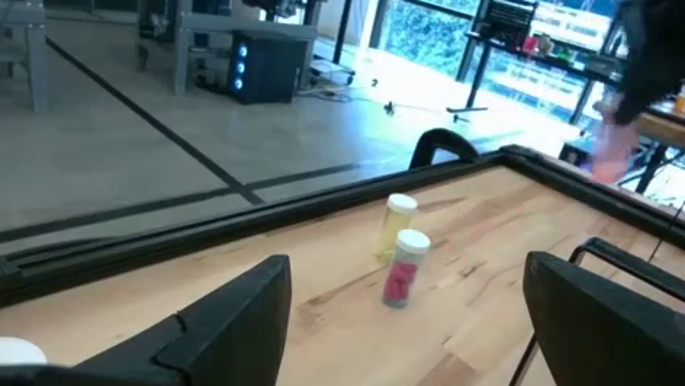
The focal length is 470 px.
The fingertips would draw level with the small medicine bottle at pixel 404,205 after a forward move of 293 millimetres.
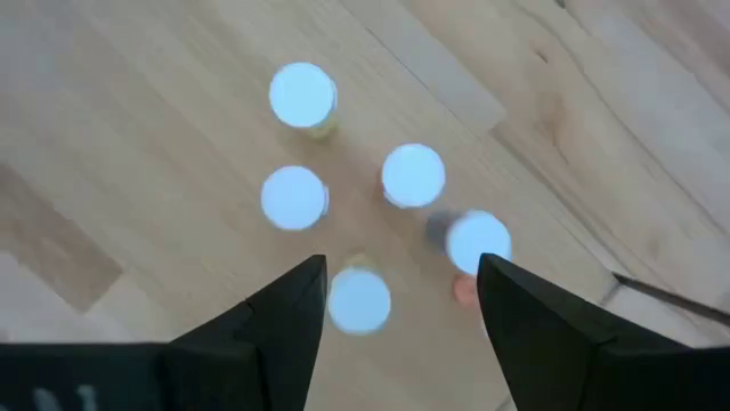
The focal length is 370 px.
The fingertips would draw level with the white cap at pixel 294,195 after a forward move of 49 millimetres.
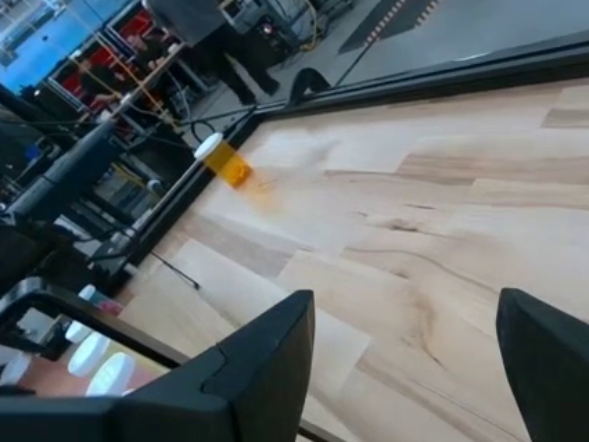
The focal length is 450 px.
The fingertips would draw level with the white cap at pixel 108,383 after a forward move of 115 millimetres.
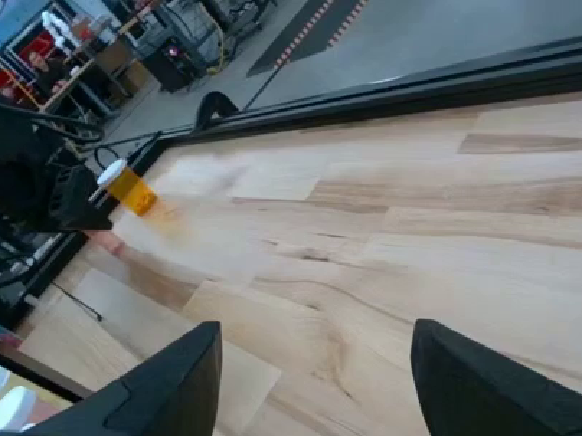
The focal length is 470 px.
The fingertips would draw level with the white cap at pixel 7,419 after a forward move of 115 millimetres.
